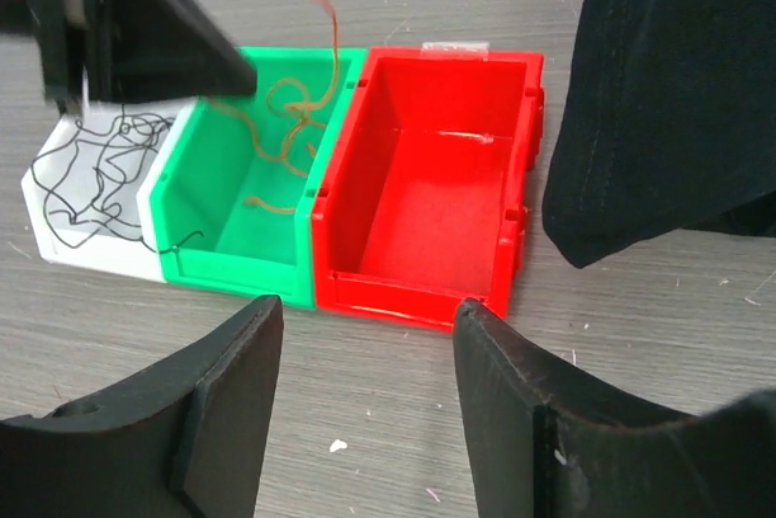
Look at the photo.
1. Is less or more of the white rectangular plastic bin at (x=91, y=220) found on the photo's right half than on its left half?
Less
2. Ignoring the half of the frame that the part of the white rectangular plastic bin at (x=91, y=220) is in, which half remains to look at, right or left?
Right
